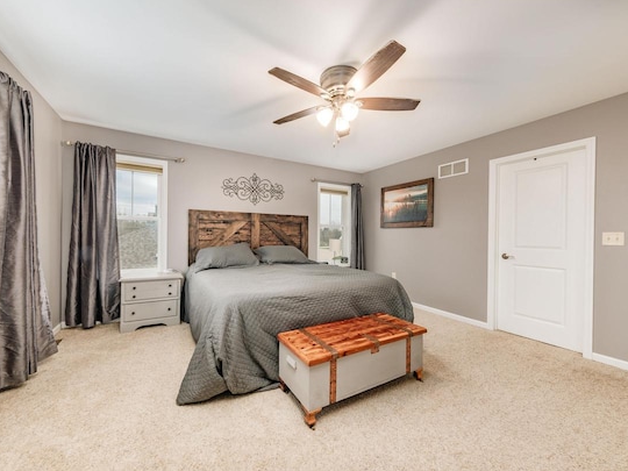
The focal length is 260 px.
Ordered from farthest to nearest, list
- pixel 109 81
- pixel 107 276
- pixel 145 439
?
pixel 107 276
pixel 109 81
pixel 145 439

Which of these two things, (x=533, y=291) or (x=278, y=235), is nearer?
(x=533, y=291)

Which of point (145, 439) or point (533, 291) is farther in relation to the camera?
point (533, 291)

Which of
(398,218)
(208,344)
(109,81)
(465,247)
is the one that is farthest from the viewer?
(398,218)

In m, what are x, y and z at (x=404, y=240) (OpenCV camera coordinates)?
(1.40, 0.08, 4.35)

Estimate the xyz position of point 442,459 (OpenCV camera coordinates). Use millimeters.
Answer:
(609, 1085, 1323)

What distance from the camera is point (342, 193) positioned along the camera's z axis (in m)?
5.01

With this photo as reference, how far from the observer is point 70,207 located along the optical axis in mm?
2723

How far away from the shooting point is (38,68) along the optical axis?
72.8 inches

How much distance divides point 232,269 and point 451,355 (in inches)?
94.4

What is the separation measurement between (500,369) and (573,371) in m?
0.58

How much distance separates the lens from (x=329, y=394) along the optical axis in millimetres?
1566

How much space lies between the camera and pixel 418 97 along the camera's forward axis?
7.91ft

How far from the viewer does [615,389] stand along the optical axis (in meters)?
2.08

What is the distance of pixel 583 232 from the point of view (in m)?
2.69

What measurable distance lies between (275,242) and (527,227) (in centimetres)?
311

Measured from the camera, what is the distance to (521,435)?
5.01 ft

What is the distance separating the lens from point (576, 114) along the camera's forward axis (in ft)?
8.88

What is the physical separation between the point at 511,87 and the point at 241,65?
216 centimetres

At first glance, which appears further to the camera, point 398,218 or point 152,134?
point 398,218

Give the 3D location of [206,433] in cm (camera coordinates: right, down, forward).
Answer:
(-59, 107, 137)

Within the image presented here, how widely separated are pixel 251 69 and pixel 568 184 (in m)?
3.15

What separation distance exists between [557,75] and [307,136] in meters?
2.20
